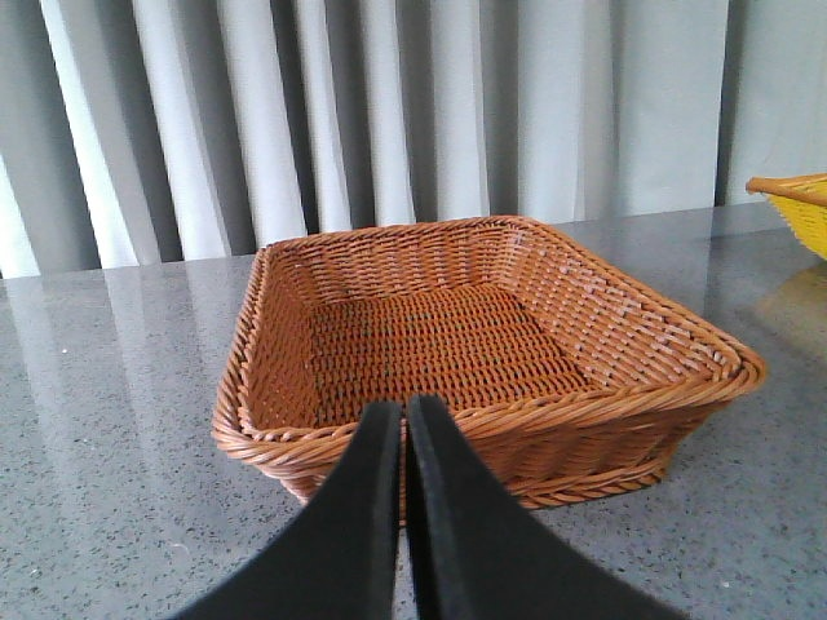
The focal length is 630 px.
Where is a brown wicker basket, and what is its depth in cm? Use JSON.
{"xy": [491, 336], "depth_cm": 45.9}
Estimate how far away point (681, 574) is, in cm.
25.6
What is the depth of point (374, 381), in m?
0.405
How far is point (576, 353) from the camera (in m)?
0.411
